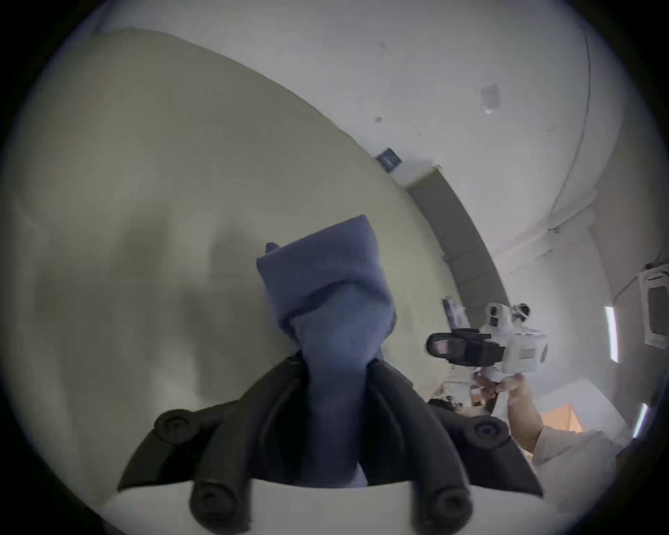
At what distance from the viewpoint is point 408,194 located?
1281 mm

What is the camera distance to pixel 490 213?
82.62 inches

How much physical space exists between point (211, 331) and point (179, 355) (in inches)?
1.39

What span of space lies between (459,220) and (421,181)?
1.379ft

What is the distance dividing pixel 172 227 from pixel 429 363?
1.866ft

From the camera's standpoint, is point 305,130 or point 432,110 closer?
point 305,130

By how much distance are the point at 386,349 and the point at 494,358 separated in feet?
0.597

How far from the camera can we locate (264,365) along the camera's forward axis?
0.160 metres

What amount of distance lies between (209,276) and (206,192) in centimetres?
9.9

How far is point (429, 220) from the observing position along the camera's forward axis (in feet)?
3.898

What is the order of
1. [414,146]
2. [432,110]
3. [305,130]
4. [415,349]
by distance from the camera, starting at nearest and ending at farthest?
1. [415,349]
2. [305,130]
3. [432,110]
4. [414,146]

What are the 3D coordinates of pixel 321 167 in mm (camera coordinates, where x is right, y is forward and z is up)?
(-32, 429, 240)

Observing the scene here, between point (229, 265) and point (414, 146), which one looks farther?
point (414, 146)

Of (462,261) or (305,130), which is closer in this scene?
(305,130)

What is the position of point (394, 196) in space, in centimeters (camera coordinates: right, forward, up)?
(28.2, 87.3, 33.9)

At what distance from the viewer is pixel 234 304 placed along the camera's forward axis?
0.540 ft

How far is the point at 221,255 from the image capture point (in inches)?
6.80

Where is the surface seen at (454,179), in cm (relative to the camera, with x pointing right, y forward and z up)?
(106.7, 145.2, 79.8)

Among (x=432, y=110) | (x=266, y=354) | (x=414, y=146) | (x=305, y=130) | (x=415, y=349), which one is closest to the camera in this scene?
(x=266, y=354)

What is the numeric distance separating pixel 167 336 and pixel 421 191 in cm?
149.6

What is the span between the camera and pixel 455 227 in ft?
3.523

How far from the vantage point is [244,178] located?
23.3 cm

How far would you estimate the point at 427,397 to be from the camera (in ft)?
1.211
